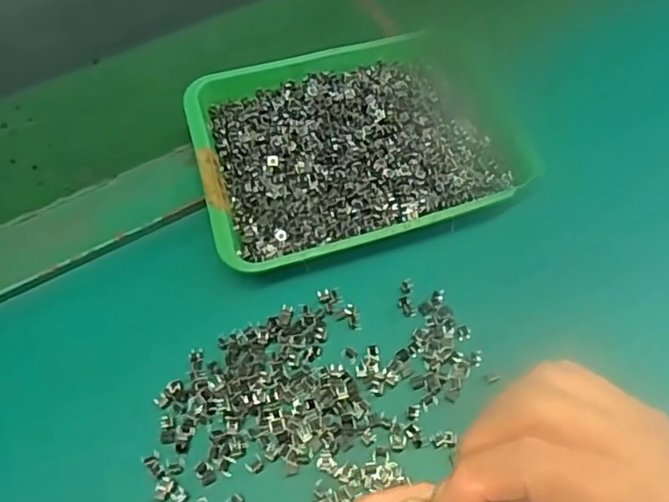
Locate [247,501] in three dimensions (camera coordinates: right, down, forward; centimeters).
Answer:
(-4.3, 12.5, 29.4)

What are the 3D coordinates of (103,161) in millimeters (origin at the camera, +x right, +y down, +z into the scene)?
(-170, -66, 438)

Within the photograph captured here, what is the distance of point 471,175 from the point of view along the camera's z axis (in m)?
0.384

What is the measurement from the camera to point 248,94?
436mm

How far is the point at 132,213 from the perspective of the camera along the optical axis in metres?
0.402

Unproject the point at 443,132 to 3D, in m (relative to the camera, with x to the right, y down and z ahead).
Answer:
(0.075, -0.082, 0.397)

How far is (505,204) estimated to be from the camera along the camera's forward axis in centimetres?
36.9

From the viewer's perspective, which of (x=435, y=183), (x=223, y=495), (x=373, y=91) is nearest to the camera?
(x=223, y=495)

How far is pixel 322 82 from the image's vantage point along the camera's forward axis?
0.422m

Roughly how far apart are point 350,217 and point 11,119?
29.3 centimetres

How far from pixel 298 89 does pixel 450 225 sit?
0.496ft

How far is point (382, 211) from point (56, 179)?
242 mm

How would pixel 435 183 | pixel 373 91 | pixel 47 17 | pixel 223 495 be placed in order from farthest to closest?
1. pixel 47 17
2. pixel 373 91
3. pixel 435 183
4. pixel 223 495

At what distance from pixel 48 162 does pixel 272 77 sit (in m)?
0.178

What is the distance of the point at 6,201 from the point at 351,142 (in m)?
0.250

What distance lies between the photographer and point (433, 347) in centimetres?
32.8

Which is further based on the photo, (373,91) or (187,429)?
(373,91)

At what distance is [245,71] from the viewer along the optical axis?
42.8 centimetres

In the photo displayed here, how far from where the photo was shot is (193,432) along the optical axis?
1.033ft

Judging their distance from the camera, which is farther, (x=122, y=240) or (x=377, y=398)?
(x=122, y=240)

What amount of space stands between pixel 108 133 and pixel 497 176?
29.0 cm

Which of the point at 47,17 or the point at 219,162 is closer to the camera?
the point at 219,162

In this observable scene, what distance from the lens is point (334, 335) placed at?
341 mm
